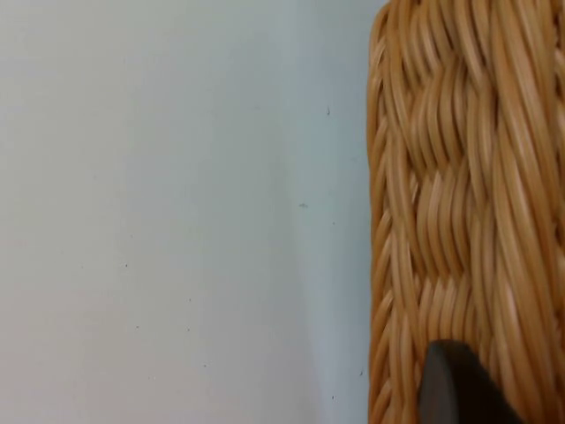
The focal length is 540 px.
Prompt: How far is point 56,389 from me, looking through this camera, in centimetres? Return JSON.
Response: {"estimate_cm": 24.5}

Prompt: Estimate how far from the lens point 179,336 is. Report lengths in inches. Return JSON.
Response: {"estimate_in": 11.2}

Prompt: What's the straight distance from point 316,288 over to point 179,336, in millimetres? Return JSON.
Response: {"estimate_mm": 101}

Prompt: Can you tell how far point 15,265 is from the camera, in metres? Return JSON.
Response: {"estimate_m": 0.245}

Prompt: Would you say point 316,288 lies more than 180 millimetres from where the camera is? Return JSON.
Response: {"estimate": true}

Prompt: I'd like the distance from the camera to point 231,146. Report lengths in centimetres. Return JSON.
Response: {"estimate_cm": 33.1}

